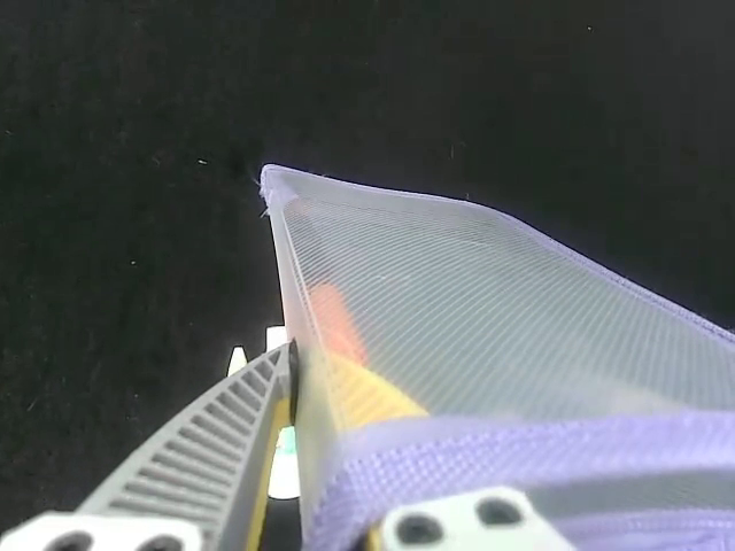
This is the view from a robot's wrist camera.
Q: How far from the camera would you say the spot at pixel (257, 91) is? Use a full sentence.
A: Seen from the camera, the spot at pixel (257, 91) lies at a depth of 28 centimetres.
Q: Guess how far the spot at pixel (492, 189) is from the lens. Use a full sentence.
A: The camera's distance to the spot at pixel (492, 189) comes out to 30 centimetres.
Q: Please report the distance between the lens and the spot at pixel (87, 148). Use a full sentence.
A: In camera coordinates, the spot at pixel (87, 148) has a depth of 26 centimetres.
